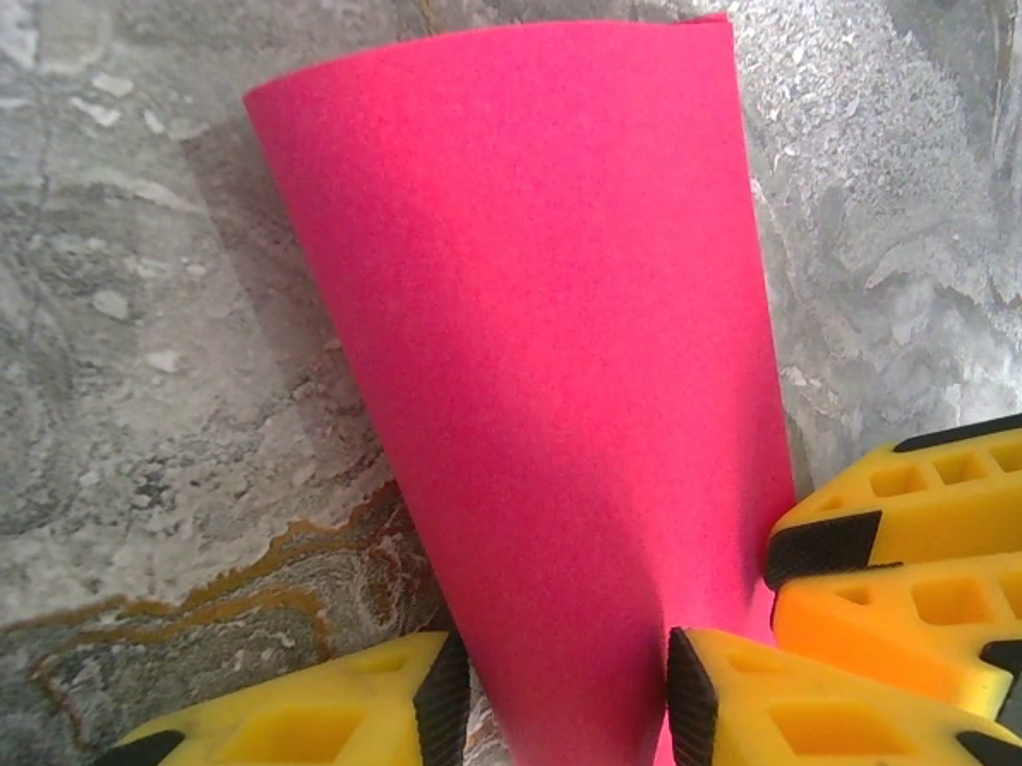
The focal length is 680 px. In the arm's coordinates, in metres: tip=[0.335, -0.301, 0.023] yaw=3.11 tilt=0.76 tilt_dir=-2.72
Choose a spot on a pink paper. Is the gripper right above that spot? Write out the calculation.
Pink paper: at (520, 201)
Where the gripper would land: (566, 665)
Gap right in the picture ≈ -0.013 m
Gap up in the picture ≈ 0.060 m
Picture right, in the arm's axes = (cos(yaw), sin(yaw)) = (cos(3.11), sin(3.11)) = (-1.000, 0.032)
Picture up, in the arm's axes = (-sin(yaw), cos(yaw)) = (-0.032, -1.000)
Move = gap right × picture right + gap up × picture up = -0.013 × (-1.000, 0.032) + 0.060 × (-0.032, -1.000) = (0.011, -0.060) m
New position = tip + move = (0.335, -0.301) + (0.011, -0.060) = (0.346, -0.361) m
Length of the move = √(0.011² + (-0.060)²) = 0.061 m
Lined up (within 0.02 m)? 0.061 ≥ 0.02, so no
